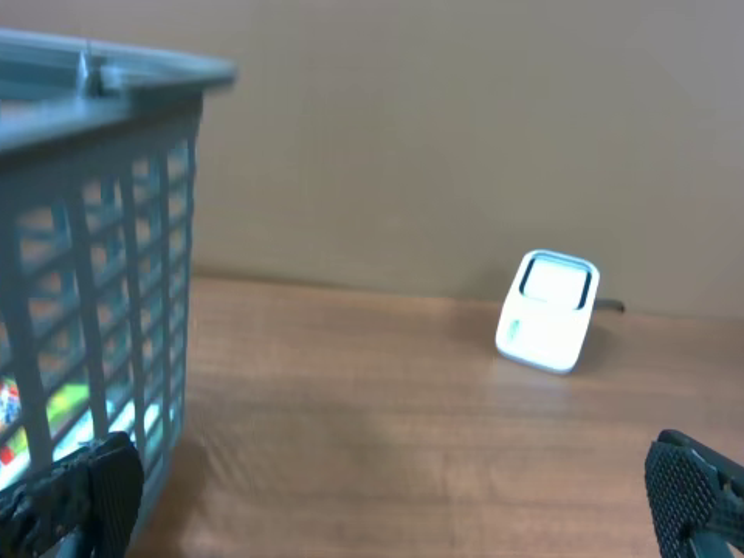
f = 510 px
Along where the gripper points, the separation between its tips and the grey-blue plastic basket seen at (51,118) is 8.4 cm.
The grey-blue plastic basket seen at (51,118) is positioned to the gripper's left.
